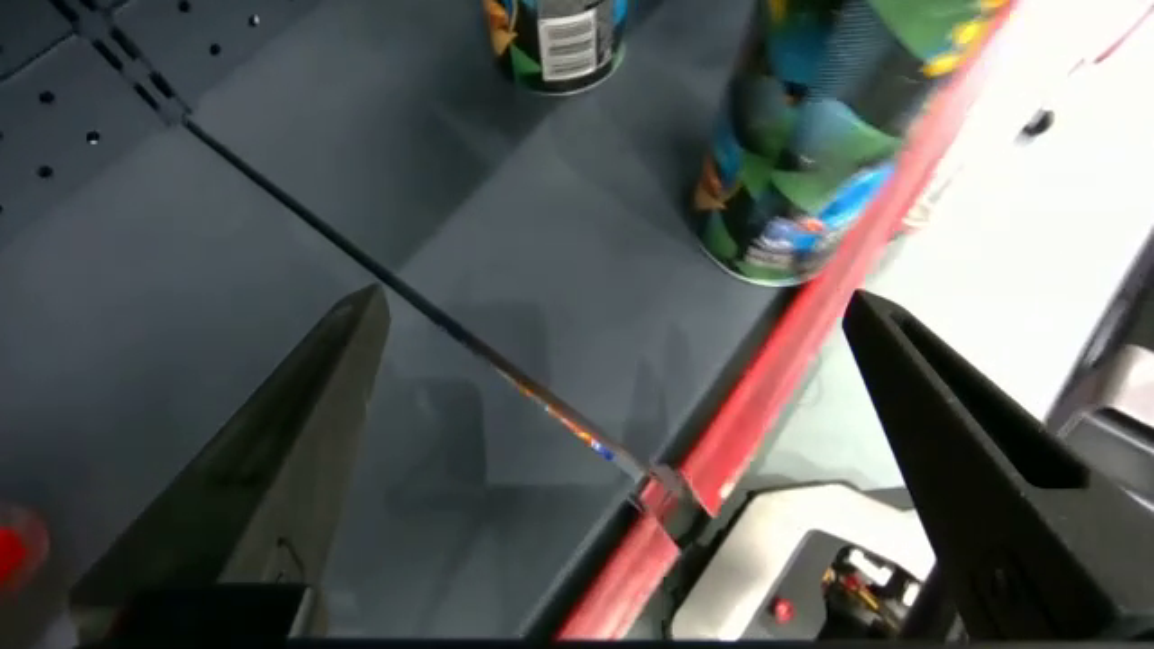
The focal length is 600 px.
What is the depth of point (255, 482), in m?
0.08
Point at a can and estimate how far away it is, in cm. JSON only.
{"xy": [554, 36], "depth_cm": 26.3}
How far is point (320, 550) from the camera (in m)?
0.09
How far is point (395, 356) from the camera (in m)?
0.24
